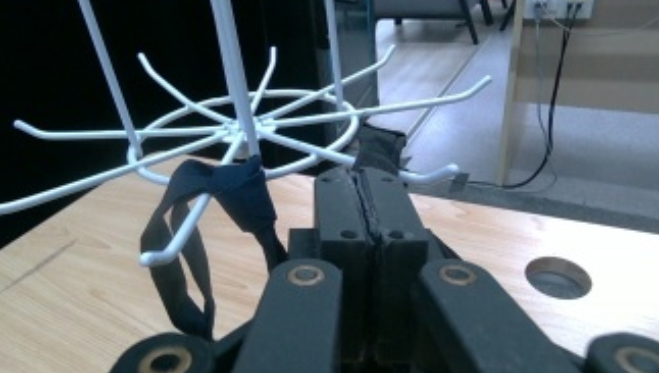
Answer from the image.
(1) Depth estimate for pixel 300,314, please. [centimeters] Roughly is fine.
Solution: Around 6 centimeters.
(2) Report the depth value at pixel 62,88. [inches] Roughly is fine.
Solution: Around 37 inches.
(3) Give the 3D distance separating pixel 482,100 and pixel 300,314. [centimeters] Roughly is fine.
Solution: roughly 233 centimeters
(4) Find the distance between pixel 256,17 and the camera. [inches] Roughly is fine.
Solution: That's 51 inches.
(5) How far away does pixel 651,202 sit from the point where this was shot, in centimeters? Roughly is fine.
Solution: Pixel 651,202 sits about 142 centimeters away.
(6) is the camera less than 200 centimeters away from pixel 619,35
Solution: Yes
